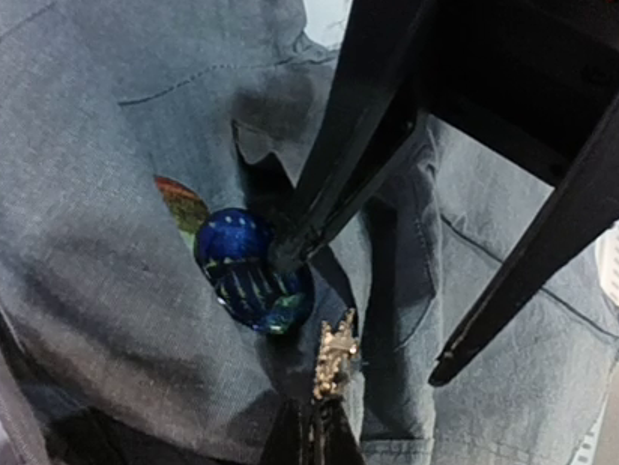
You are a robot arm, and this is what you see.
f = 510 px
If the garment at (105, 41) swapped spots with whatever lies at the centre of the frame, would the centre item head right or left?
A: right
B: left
B
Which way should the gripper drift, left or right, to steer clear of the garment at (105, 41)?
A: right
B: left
A
